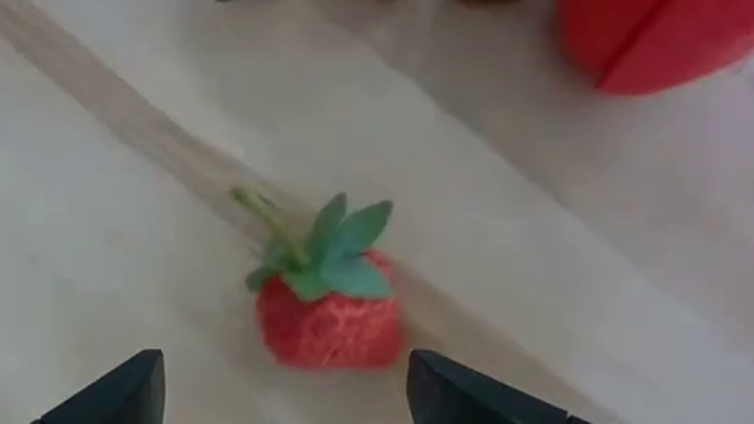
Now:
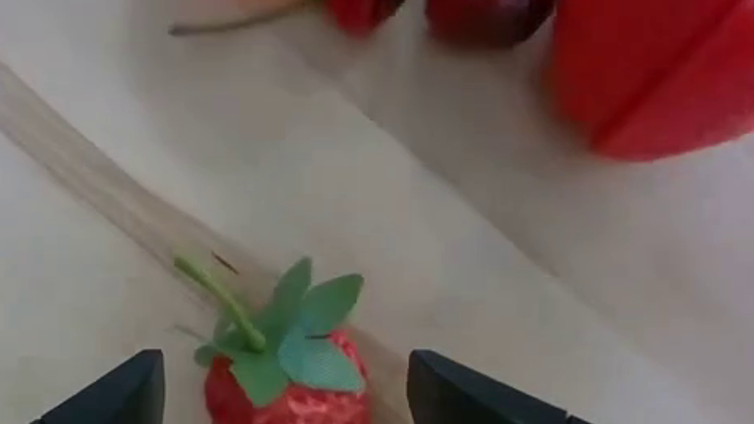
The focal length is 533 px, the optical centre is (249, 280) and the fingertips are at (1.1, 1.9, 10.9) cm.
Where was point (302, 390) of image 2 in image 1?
[342, 298]
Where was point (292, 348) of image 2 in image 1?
[331, 265]
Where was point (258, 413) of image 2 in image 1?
[305, 317]
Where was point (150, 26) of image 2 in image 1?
out of view
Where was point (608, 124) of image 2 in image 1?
[608, 62]
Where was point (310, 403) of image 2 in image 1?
[349, 309]
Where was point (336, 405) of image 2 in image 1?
[371, 310]
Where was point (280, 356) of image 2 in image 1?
[322, 271]
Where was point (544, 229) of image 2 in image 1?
[553, 162]
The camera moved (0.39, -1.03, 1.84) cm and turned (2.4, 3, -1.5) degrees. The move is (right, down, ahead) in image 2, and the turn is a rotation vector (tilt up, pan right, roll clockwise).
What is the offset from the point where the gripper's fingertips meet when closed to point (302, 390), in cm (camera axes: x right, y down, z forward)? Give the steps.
Same point in image 1: (342, 298)
Lens distortion: small
Without the rotation = (342, 298) rotated by (-2.4, -3, 1.5) degrees = (313, 322)
Shift in y = 322 − 390 = -68 px
Pixels from centre = 322 − 280 = 42 px
Depth = (focal length × move down − pixels from centre × move ahead) ÷ shift = (533 × (-1.03) − 42 × 1.84) ÷ (-68) = (-548.99 − 77.28) ÷ (-68) = -626.27 ÷ (-68) = 9.2 cm
Right of the camera = (x − centre x) × depth ÷ focal length = (302 − 249) × 9.2 ÷ 533 = 0.9 cm
Down from the camera = (y − centre y) × depth ÷ focal length = (390 − 280) × 9.2 ÷ 533 = 1.9 cm
Offset = (right, down, depth) − fingertips = (0.9, 1.9, 9.2) − (1.1, 1.9, 10.9) = (-0.2, 0.0, -1.7) cm
Would closing now pinch that exact spot? yes
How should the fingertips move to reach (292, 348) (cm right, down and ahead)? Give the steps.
Same point in image 1: (331, 265)
Lens distortion: small
Without the rotation = (331, 265) rotated by (-2.4, -3, 1.5) degrees = (303, 289)
Shift in y = 289 − 348 = -59 px
Pixels from centre = 289 − 280 = 9 px
Depth = (focal length × move down − pixels from centre × move ahead) ÷ shift = (533 × (-1.03) − 9 × 1.84) ÷ (-59) = (-548.99 − 16.56) ÷ (-59) = -565.55 ÷ (-59) = 9.6 cm
Right of the camera = (x − centre x) × depth ÷ focal length = (292 − 249) × 9.6 ÷ 533 = 0.8 cm
Down from the camera = (y − centre y) × depth ÷ focal length = (348 − 280) × 9.6 ÷ 533 = 1.2 cm
Offset = (right, down, depth) − fingertips = (0.8, 1.2, 9.6) − (1.1, 1.9, 10.9) = (-0.3, -0.7, -1.3) cm
Would closing now pinch that exact spot? maybe
